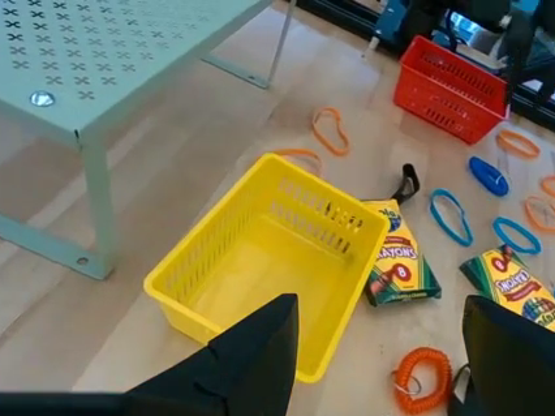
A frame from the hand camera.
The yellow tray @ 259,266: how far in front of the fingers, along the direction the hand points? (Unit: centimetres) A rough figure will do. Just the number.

21

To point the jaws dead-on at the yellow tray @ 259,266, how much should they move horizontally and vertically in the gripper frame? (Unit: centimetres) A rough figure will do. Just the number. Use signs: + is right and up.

[-7, -8]

